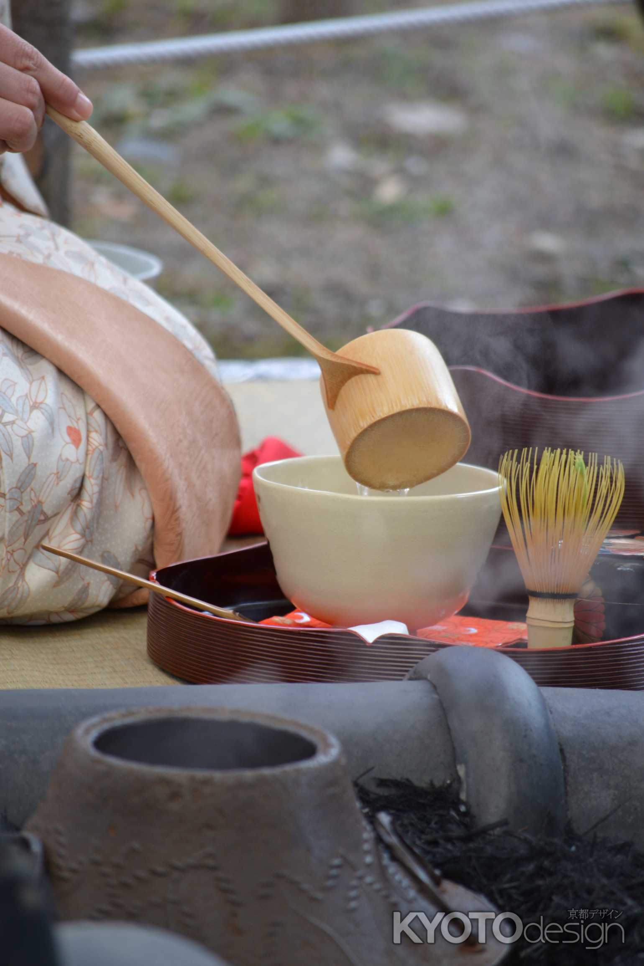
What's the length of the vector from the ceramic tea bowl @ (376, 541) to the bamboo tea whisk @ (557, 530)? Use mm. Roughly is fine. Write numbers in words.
ninety millimetres
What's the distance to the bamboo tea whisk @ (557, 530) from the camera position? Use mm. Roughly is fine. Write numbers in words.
seven hundred forty-five millimetres
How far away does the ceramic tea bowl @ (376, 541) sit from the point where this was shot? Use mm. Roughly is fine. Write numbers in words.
seven hundred sixty-six millimetres
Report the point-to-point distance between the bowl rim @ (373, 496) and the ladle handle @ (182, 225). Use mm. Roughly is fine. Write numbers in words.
one hundred sixty-nine millimetres
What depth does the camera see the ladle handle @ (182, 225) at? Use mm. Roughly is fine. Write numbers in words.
seven hundred ninety-two millimetres
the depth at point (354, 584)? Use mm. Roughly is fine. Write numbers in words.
seven hundred seventy-seven millimetres
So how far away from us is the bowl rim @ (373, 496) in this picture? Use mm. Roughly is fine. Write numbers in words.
seven hundred eighty-eight millimetres
